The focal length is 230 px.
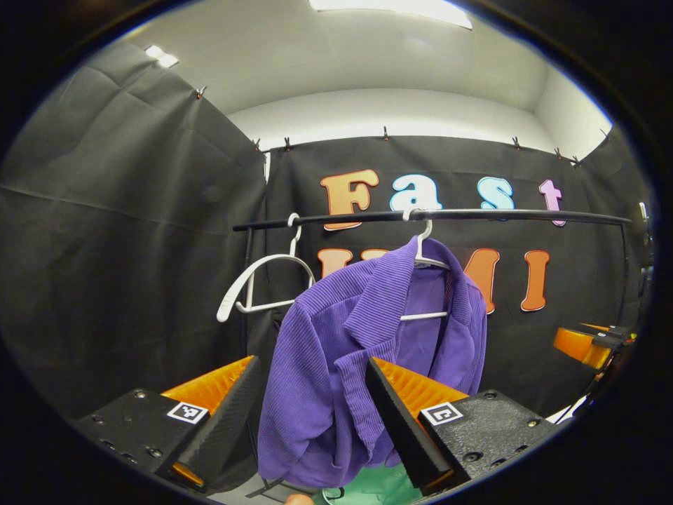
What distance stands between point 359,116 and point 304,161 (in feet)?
3.032

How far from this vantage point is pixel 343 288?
28.2cm

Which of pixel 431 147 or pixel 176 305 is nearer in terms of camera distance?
pixel 176 305

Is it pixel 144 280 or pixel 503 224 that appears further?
pixel 503 224

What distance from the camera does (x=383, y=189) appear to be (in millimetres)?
958

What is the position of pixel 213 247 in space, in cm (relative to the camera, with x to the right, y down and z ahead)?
(-42.1, -1.9, 68.8)

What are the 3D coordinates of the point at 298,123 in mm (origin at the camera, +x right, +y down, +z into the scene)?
(-279, -1210, 1539)

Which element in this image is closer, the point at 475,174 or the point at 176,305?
the point at 176,305

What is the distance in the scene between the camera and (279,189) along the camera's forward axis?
1.048m

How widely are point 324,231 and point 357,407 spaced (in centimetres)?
85.5

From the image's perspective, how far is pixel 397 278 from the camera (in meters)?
0.283

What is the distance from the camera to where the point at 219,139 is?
0.688m

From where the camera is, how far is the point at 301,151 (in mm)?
1056

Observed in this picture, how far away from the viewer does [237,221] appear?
0.831 m

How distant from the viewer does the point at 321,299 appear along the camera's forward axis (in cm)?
26.7

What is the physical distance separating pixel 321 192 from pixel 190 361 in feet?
3.092

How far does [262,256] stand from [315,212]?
341mm

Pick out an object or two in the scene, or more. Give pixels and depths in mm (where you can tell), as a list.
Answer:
- black rail (500,214): 288 mm
- empty white hanger (261,280)
- purple ribbed jacket (317,351): 241 mm
- hamper (374,487)
